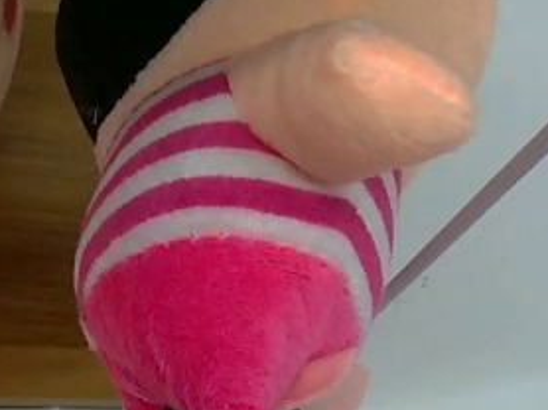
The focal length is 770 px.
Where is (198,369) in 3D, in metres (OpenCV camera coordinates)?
(-0.011, 0.024, 0.110)

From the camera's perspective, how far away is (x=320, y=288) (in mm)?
121

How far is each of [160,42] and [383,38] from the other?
67 mm

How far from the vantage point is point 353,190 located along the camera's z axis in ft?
0.435

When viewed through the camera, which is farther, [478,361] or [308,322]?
[478,361]

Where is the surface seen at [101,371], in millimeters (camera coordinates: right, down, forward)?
(-59, 57, 258)

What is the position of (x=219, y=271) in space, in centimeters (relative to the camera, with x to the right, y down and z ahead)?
(-0.8, 1.0, 11.6)

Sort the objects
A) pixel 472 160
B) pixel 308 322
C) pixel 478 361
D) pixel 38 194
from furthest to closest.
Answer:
1. pixel 472 160
2. pixel 478 361
3. pixel 38 194
4. pixel 308 322

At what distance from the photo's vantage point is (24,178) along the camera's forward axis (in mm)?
289

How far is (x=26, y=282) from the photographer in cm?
26.7

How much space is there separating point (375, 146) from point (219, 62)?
0.037 meters

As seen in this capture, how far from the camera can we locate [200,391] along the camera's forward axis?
0.109 metres

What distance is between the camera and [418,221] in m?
0.351

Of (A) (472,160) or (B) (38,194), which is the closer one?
(B) (38,194)

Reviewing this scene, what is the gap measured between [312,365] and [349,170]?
0.103ft

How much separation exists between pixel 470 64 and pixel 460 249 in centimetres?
20.6

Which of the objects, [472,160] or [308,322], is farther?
[472,160]

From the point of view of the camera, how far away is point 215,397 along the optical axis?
108 mm

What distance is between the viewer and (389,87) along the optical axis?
110 mm

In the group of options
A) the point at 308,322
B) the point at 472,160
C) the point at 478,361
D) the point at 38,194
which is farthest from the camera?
the point at 472,160

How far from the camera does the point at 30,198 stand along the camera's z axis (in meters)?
0.285

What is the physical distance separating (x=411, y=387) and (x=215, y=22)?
205 millimetres
